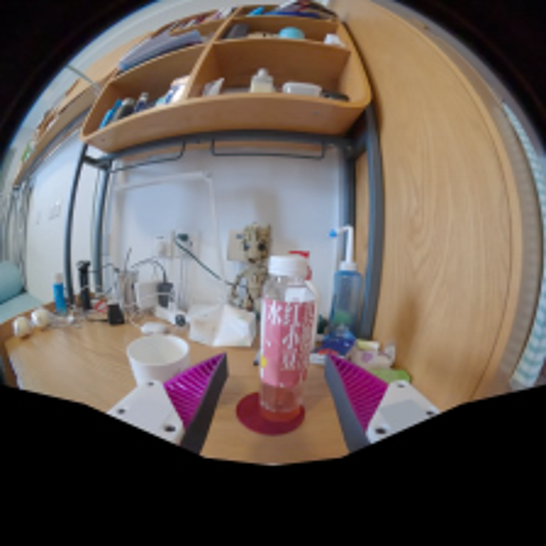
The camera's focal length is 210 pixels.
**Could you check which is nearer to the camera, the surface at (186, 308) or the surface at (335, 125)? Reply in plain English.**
I'd say the surface at (335, 125).

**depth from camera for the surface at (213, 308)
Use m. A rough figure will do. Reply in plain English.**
0.41 m or so.

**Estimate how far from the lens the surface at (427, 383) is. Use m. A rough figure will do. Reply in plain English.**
Roughly 0.21 m.

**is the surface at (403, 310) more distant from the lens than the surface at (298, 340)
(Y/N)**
Y

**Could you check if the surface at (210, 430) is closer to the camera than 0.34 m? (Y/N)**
Y

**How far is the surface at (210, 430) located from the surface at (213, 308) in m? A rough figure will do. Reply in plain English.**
They're about 0.26 m apart.

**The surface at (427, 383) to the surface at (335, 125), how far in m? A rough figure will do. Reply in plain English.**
Straight line: 0.54 m.

